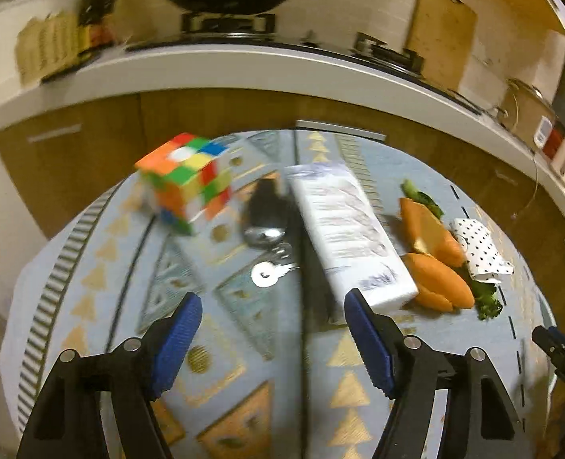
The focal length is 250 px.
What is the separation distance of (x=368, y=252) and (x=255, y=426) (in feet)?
0.42

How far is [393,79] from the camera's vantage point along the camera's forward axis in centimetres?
27.8

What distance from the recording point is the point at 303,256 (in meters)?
0.19

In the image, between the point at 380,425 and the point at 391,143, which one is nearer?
the point at 380,425

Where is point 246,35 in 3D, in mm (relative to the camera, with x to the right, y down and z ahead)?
(-69, -395, 379)

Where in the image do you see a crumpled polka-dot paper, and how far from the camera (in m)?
(478,248), 0.183 m

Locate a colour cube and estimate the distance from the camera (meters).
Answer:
(185, 180), 0.151 meters

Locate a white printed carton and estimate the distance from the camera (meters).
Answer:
[350,240], 0.157 meters

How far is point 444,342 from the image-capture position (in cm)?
15.0

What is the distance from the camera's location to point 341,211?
0.567 ft

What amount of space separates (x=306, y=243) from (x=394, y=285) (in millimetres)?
83

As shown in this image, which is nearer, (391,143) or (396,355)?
(396,355)

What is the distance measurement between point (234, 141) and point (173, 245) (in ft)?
0.54

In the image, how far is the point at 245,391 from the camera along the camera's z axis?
0.12 m

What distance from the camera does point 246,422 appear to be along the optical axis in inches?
4.24

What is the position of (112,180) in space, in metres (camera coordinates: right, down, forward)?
(-0.299, -0.088, 0.351)

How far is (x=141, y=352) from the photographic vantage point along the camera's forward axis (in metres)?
0.06

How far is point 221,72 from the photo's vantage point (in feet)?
0.82

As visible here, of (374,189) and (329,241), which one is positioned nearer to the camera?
(329,241)

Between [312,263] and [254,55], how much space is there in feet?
0.81
